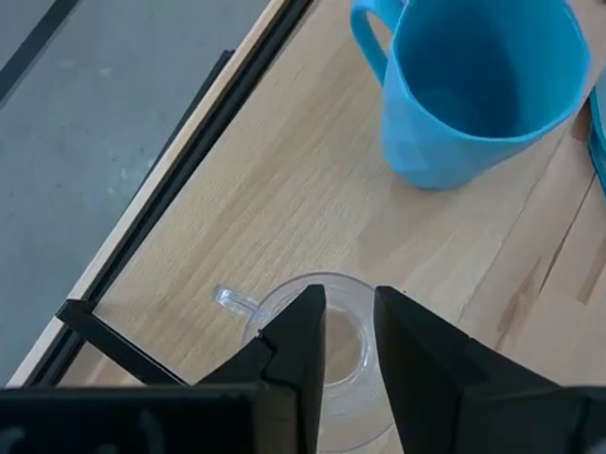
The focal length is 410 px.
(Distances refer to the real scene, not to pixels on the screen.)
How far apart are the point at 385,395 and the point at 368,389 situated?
1.2cm

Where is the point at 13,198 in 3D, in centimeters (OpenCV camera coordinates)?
(-84.6, -8.3, 120.4)

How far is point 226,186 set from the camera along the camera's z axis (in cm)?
27.1

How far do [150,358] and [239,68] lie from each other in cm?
30.4

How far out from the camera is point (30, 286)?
114.2 cm

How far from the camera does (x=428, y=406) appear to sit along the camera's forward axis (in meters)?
0.067

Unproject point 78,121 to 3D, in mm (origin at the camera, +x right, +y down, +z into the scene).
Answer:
(-679, -319, 1250)

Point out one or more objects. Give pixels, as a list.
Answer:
- clear glass (349, 346)

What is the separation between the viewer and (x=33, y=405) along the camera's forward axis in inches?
1.38

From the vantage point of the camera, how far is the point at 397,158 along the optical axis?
0.807 ft

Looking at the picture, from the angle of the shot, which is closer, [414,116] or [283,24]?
[414,116]

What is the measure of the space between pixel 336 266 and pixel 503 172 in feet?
0.423

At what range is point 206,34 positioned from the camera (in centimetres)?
129.7

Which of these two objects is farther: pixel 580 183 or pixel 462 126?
pixel 580 183

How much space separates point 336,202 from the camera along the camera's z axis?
268 millimetres

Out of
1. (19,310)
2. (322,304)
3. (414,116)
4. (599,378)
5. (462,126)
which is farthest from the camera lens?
(19,310)

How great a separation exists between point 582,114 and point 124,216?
0.490 m

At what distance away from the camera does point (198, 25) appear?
4.285 feet
